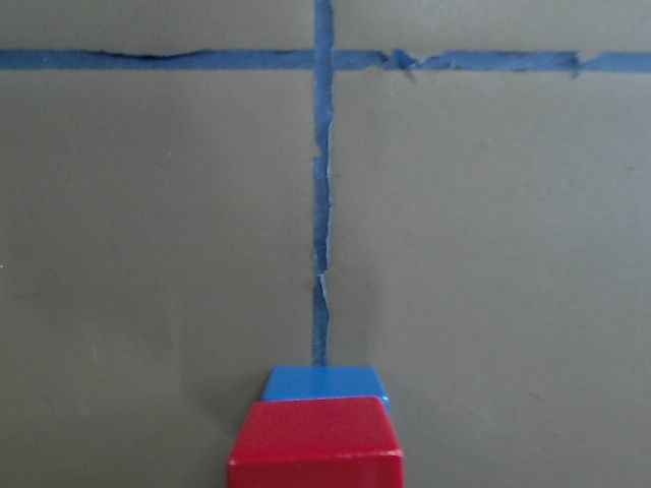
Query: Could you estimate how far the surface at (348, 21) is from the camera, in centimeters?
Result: Approximately 23.1cm.
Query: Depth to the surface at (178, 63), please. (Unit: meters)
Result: Approximately 0.229m.
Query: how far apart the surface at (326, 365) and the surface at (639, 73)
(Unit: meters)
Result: Approximately 0.213m.
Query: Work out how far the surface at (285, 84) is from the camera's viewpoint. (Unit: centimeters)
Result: Approximately 23.0cm.
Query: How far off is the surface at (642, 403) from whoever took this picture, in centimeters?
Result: Approximately 23.4cm.
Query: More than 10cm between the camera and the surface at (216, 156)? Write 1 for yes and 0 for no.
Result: 1
